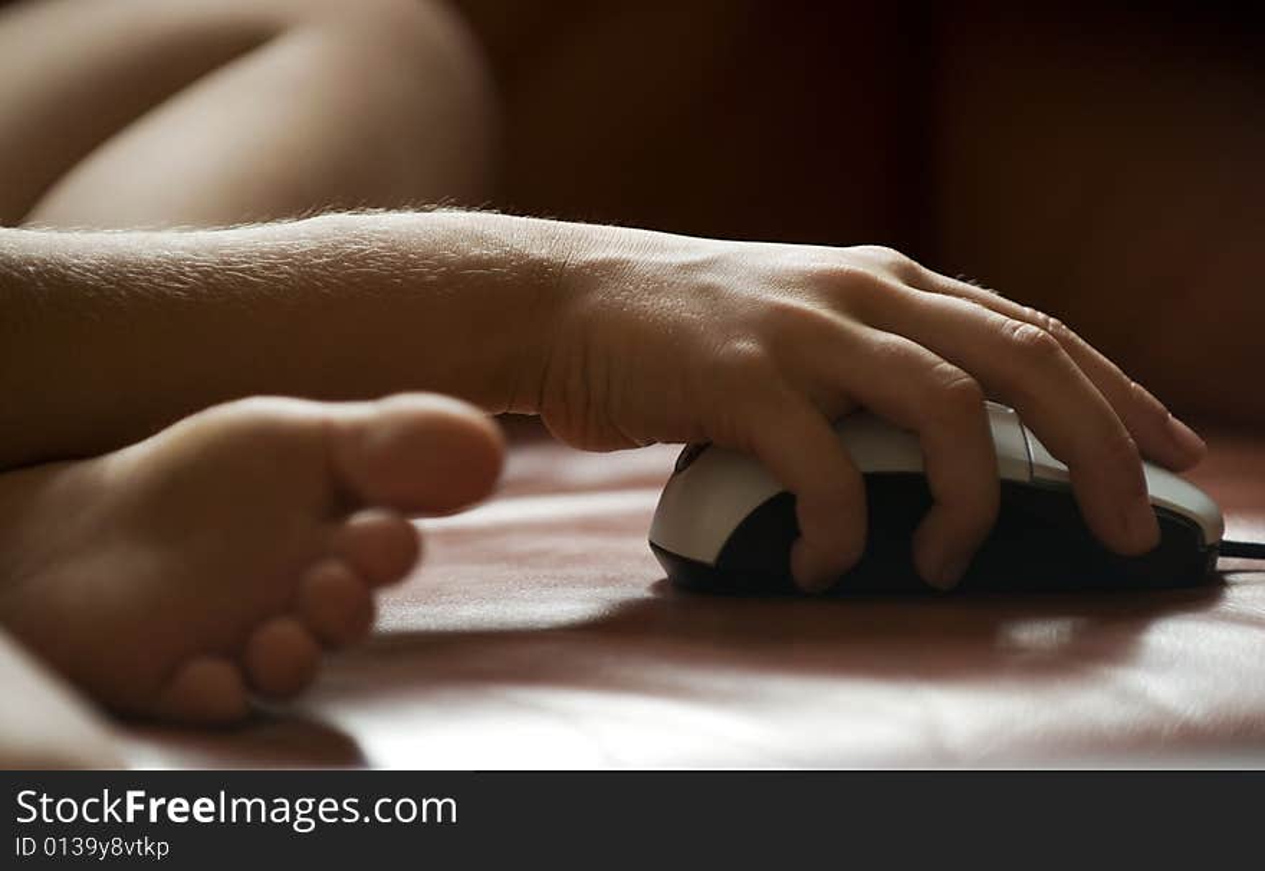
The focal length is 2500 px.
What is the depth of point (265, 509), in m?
0.414
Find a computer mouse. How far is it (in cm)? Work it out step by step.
Location: (1017, 554)
Edges: (654, 515), (1224, 528)
Size in pixels = √((1224 - 654)² + (528 - 515)²) = 570 px
Real size ≈ 12.0 cm
Depth = focal length × real size / size in pixels = 2500 × 12.0 / 570 = 52.6 cm
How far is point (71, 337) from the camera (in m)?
0.500
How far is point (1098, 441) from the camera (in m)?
0.515
